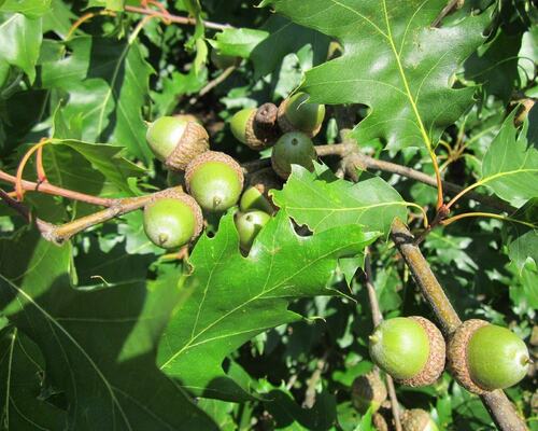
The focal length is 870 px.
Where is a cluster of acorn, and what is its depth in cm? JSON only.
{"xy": [224, 172], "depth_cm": 29.3}
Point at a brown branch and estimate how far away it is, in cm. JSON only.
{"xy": [402, 171], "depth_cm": 30.2}
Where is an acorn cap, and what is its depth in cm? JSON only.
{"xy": [462, 353], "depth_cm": 26.1}
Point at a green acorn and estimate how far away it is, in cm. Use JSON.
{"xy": [486, 357], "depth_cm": 25.7}
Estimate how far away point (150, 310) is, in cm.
21.3
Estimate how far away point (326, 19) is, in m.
0.27
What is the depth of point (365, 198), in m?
0.28
